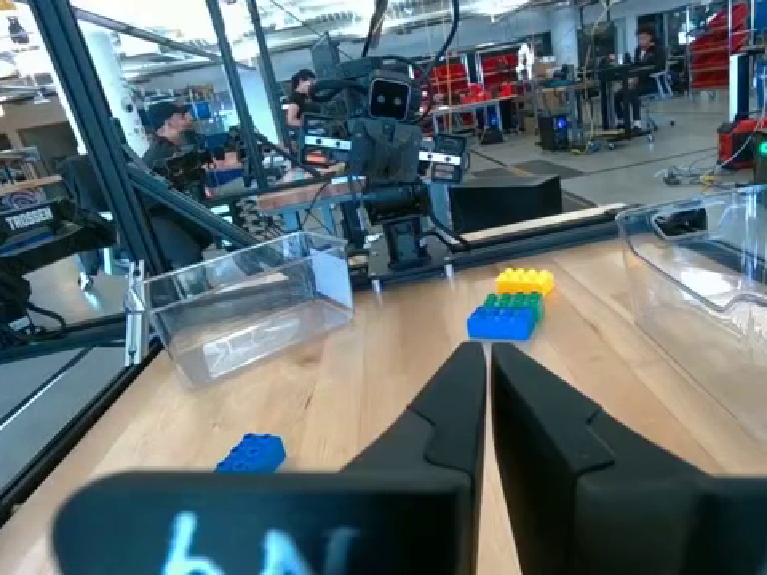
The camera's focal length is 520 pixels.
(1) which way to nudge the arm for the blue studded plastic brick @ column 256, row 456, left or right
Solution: left
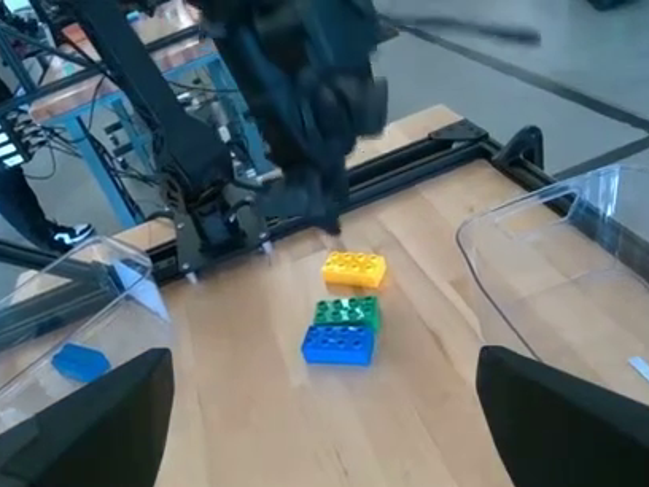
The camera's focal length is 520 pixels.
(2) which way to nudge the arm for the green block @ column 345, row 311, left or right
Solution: right
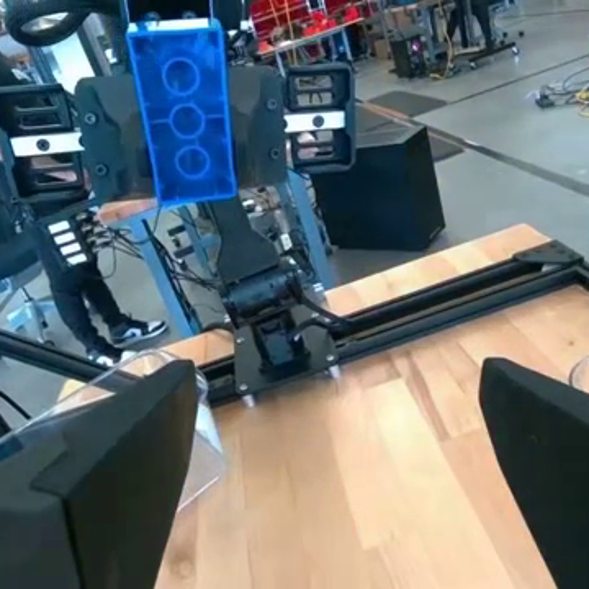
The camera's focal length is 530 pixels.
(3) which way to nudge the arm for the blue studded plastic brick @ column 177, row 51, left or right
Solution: left
